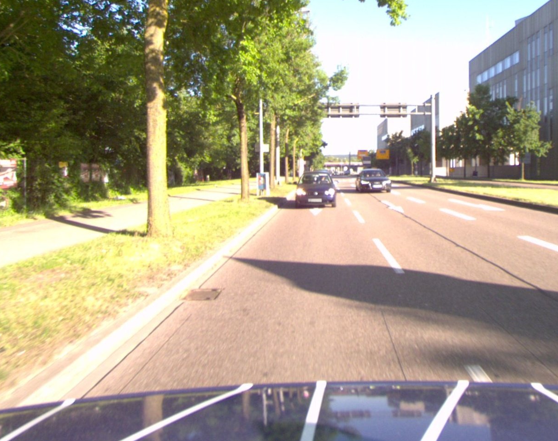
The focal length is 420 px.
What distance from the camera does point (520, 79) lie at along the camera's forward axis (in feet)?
188

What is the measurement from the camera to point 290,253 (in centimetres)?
862

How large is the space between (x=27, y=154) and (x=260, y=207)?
8257 millimetres

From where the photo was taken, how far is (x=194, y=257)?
7.62 meters

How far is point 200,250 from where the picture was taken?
8.23 m

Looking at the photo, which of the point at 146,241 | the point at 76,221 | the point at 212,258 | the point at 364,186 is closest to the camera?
the point at 212,258

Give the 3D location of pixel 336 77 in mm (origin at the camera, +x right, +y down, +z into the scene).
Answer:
(4157, -10011, 28071)

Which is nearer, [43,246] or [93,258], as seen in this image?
[93,258]

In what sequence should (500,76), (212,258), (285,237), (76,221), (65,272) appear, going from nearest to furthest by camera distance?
1. (65,272)
2. (212,258)
3. (285,237)
4. (76,221)
5. (500,76)

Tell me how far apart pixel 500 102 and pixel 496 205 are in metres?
45.3

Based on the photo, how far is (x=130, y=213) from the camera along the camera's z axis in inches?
601

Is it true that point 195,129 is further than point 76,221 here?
Yes

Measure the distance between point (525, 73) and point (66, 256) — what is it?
66.3 meters

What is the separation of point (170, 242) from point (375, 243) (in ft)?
14.2

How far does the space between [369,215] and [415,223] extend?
93.0 inches

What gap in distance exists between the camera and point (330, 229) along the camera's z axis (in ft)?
37.8

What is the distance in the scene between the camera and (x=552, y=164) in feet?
165

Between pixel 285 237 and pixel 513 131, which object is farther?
pixel 513 131

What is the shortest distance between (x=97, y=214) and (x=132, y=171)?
41.5 ft

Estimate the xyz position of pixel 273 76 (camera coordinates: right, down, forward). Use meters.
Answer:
(-0.14, -5.36, 15.17)

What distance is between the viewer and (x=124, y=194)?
2350 cm

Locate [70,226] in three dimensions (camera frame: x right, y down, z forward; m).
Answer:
(-5.57, 0.09, 12.21)

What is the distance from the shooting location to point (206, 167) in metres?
56.4
